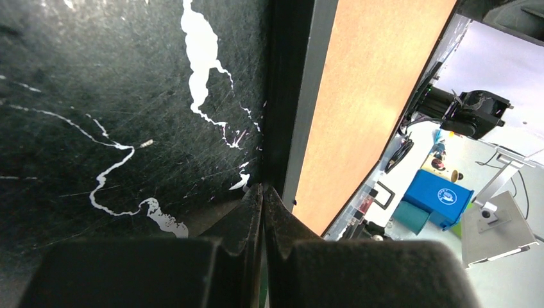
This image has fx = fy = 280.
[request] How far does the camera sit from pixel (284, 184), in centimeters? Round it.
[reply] 14 centimeters
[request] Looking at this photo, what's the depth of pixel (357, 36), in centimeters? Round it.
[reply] 14 centimeters
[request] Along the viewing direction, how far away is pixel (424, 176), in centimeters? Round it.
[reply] 243 centimeters
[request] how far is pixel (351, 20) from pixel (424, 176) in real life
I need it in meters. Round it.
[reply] 2.68 meters
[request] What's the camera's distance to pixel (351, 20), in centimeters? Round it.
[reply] 12 centimeters
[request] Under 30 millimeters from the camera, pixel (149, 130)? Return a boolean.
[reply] false
